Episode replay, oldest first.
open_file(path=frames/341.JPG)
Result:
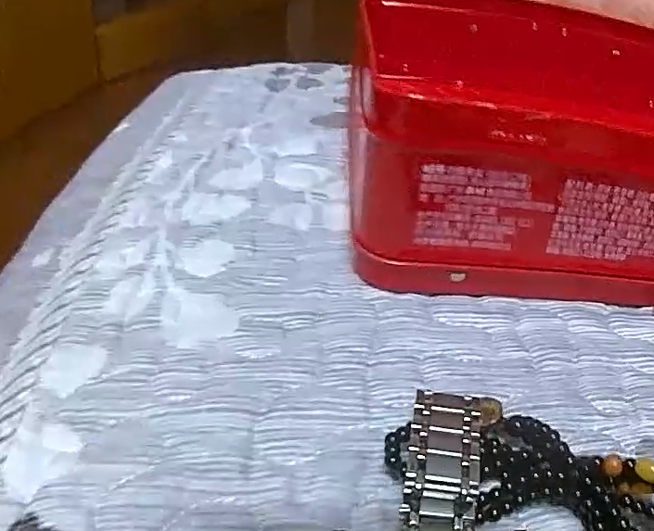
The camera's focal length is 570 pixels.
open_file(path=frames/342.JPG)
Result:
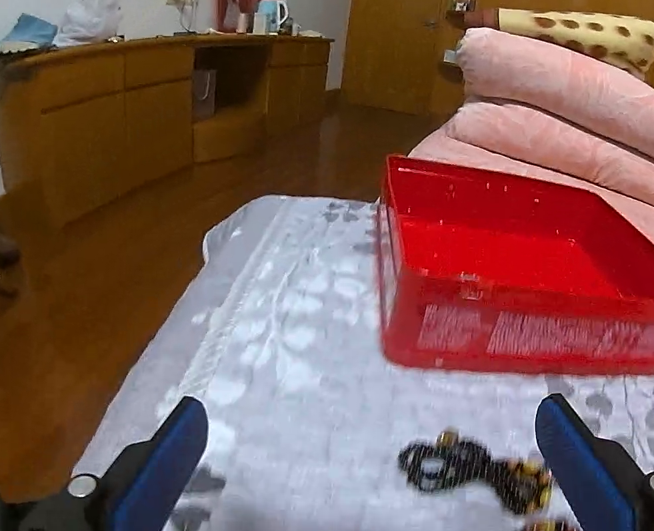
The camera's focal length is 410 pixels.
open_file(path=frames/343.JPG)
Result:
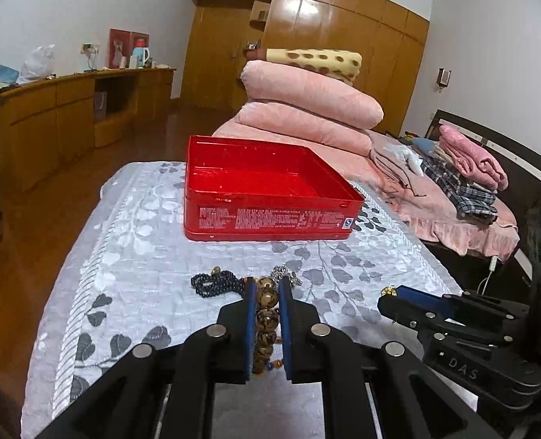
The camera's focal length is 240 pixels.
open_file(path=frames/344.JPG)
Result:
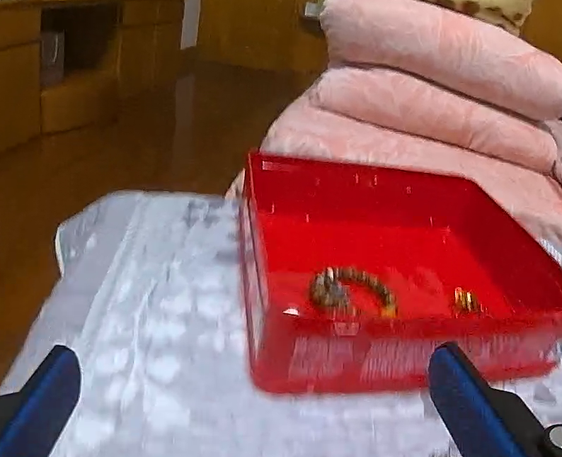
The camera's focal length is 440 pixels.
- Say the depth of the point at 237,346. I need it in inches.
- 10.9 in
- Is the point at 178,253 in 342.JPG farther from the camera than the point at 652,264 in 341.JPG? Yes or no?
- Yes
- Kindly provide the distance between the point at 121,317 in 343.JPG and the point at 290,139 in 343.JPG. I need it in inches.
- 37.3 in
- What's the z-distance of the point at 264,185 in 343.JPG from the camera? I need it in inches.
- 17.9 in
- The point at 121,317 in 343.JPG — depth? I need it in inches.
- 6.8 in
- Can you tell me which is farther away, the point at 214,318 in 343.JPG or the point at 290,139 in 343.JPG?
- The point at 290,139 in 343.JPG
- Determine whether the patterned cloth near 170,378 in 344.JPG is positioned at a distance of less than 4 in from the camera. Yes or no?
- No
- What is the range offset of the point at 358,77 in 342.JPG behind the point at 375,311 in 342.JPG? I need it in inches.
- 136.5 in
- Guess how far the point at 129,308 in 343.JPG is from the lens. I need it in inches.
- 7.2 in
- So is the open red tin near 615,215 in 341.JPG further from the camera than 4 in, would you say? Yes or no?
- Yes
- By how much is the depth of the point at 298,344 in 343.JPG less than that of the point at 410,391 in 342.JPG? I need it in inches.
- 6.1 in
